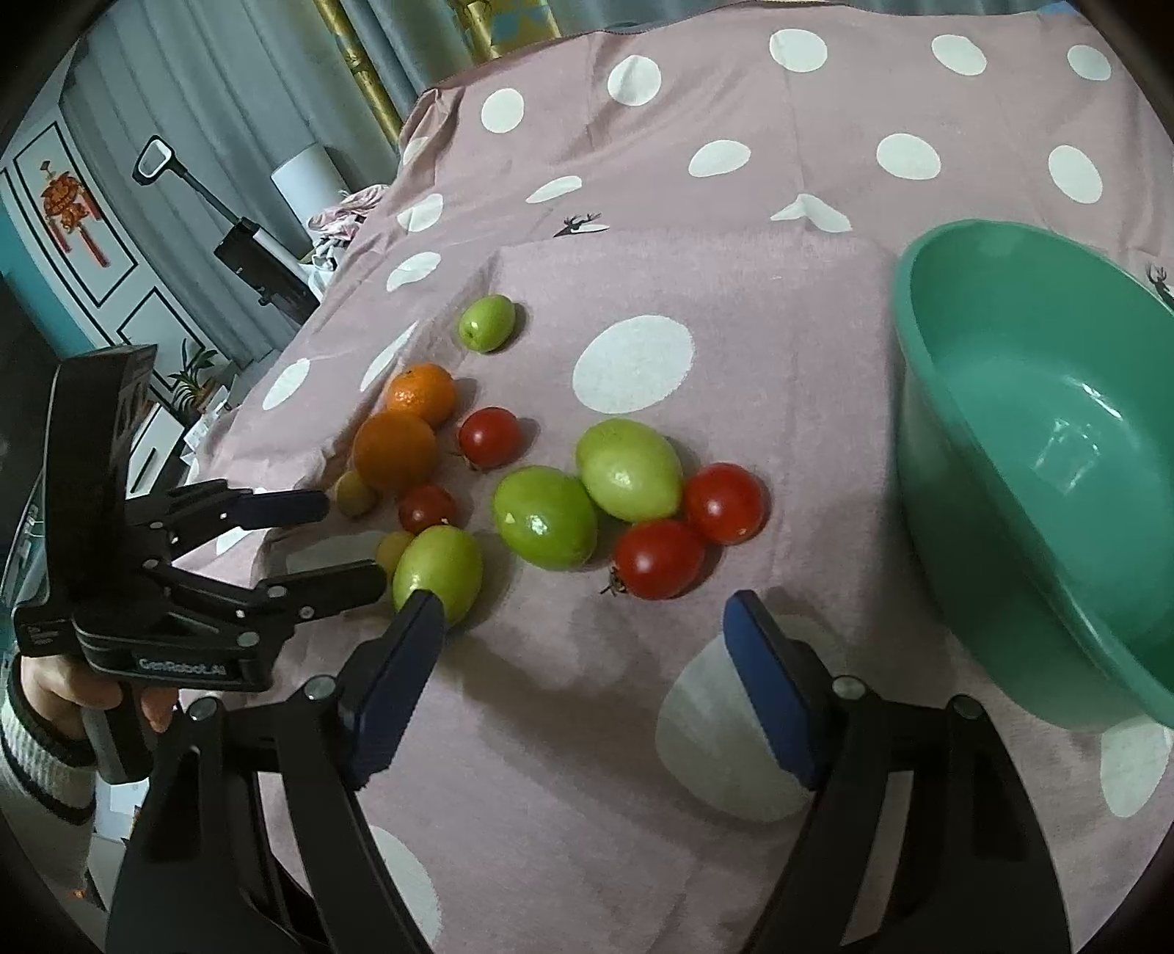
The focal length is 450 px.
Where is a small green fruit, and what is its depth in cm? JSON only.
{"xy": [486, 323], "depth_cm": 27.3}
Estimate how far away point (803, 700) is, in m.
0.068
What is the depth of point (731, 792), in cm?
8.9
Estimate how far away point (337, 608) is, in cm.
14.2
